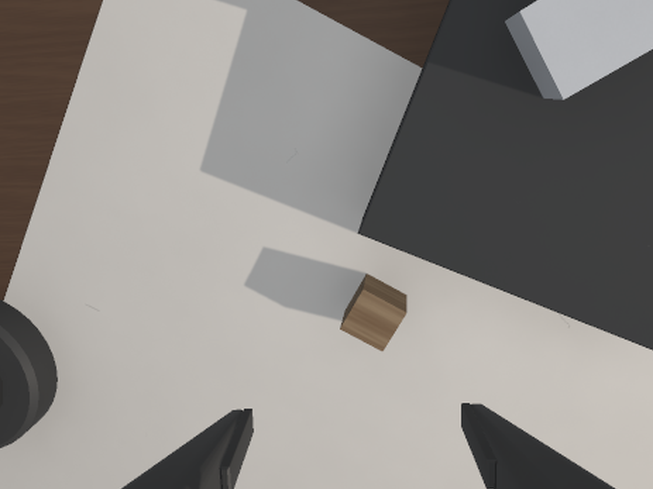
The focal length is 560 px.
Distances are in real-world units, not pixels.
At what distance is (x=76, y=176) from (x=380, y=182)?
0.16 m

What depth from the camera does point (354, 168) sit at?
269 mm

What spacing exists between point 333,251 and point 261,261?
3.8 centimetres

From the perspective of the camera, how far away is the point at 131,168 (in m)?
0.28

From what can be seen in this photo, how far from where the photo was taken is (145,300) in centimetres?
30.3

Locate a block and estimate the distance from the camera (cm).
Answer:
(636, 0), 17.5 cm

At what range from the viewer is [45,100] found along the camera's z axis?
0.922 feet

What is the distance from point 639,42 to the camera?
0.586ft

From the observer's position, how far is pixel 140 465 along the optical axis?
1.095ft

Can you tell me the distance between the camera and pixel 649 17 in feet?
0.58

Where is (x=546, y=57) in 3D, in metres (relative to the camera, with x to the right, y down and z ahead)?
(0.074, -0.063, 0.184)

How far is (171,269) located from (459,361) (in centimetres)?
15.8

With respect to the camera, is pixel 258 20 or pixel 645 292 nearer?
pixel 645 292

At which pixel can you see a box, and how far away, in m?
(608, 157), 0.217 m

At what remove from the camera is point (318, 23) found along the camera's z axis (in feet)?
0.83

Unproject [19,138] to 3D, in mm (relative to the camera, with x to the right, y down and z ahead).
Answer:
(-153, -53, 288)

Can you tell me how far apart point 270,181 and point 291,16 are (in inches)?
2.99

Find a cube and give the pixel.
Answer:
(374, 312)

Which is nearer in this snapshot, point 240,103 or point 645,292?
point 645,292
